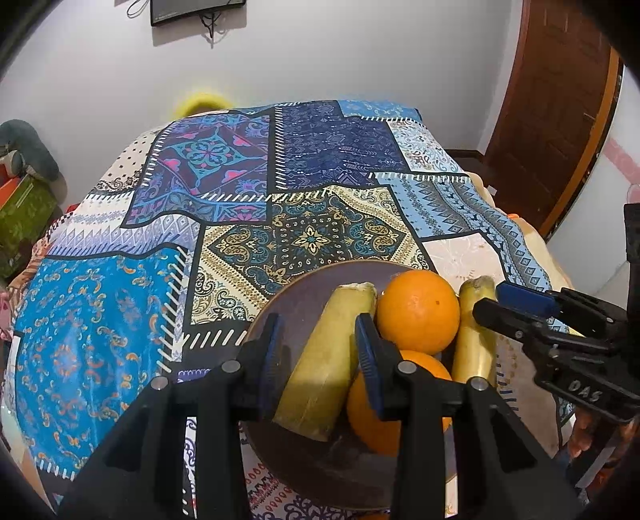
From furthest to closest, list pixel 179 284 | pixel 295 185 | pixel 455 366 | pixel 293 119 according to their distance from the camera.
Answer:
1. pixel 293 119
2. pixel 295 185
3. pixel 179 284
4. pixel 455 366

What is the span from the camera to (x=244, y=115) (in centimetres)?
39.8

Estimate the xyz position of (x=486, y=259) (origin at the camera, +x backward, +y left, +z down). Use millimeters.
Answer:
(-239, -191, 1)

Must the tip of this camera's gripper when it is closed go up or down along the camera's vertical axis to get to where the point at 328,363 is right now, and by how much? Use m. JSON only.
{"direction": "down", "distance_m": 0.027}

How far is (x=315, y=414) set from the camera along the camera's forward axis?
0.116m

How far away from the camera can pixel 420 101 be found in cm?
123.0

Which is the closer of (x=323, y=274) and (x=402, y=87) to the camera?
(x=323, y=274)

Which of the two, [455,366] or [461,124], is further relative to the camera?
[461,124]

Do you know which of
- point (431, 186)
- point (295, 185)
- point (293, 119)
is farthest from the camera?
point (293, 119)

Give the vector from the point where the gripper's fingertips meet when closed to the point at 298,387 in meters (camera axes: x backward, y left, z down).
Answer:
(0.003, 0.013, 0.040)

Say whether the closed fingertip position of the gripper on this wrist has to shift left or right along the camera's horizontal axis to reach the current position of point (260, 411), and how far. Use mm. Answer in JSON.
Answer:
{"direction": "left", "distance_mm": 19}

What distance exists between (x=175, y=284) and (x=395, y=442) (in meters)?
0.206

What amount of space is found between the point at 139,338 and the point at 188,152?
26.8 cm

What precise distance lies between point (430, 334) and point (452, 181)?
31.6 cm

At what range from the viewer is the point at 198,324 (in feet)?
0.588

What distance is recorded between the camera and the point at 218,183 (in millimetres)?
293

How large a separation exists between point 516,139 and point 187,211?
218.4cm

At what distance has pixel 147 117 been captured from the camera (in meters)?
0.782

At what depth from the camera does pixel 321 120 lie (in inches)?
15.69

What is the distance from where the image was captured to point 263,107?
1.420ft

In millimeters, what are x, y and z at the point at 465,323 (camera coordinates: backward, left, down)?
(-150, -103, 47)

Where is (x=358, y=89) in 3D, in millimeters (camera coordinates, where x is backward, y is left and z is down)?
(-1075, -200, -897)

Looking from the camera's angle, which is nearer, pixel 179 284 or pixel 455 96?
pixel 179 284

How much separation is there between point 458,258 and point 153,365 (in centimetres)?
31.1

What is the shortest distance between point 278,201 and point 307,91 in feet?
3.417

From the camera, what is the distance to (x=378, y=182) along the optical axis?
12.80 inches

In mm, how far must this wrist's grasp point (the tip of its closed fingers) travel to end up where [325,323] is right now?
28
